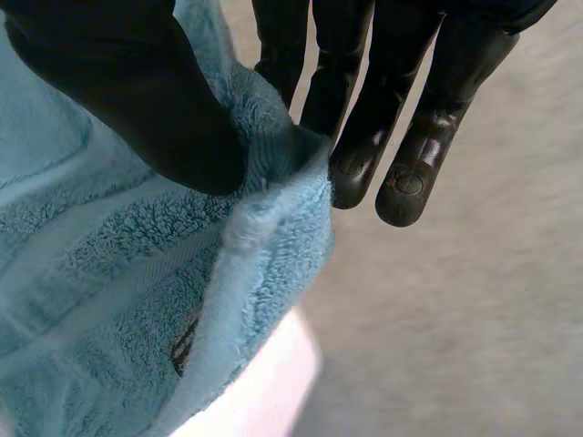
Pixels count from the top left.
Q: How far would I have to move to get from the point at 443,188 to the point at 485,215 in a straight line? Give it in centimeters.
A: ~9.0 cm
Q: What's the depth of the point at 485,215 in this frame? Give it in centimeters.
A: ~65.6 cm
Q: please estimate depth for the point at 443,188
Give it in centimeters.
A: ~67.2 cm
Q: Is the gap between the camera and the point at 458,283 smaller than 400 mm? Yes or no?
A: No
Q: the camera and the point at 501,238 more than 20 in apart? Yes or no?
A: Yes
